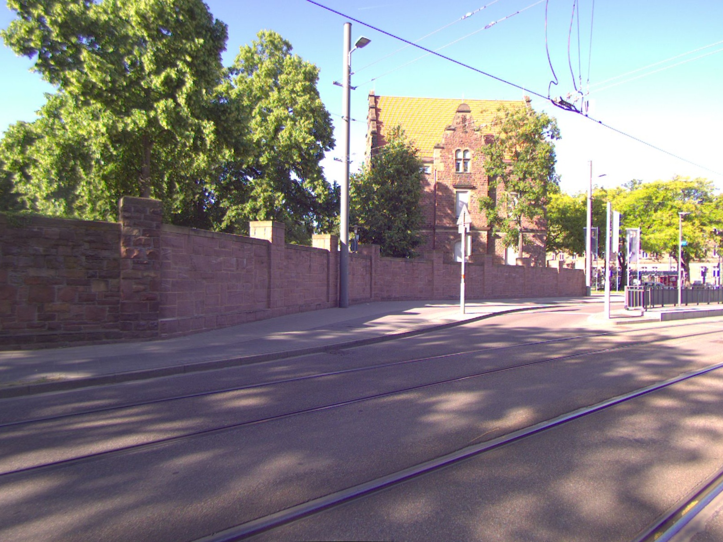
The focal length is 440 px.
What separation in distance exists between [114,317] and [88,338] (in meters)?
0.56

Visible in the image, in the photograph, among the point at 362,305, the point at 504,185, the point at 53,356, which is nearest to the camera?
the point at 53,356

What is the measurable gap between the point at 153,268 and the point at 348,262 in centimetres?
1061

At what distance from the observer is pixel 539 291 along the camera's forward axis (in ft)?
107

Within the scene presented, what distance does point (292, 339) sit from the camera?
30.1ft

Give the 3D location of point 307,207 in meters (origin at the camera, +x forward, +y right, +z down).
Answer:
(34.72, -4.22, -4.77)

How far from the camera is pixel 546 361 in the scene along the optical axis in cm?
810

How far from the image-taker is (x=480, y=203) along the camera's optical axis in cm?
3974

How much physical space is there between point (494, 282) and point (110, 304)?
24202 mm

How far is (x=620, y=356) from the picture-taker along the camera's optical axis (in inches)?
345

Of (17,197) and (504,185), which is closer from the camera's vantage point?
(504,185)

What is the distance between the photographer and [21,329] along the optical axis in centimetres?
776

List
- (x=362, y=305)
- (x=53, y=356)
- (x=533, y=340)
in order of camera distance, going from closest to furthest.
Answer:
(x=53, y=356) < (x=533, y=340) < (x=362, y=305)

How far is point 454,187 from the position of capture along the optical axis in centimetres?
4388

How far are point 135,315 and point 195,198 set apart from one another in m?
29.4

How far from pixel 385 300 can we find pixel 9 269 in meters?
14.7

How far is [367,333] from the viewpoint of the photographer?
1053cm

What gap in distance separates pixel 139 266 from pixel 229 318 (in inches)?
112

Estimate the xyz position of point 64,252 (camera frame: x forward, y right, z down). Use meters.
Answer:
(8.11, -5.53, -0.33)

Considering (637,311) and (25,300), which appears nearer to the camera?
(25,300)

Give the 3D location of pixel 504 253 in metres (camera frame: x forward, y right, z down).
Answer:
(45.08, 14.36, -1.65)

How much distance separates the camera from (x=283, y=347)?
8.45 meters

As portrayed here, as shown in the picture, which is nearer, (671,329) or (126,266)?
(126,266)
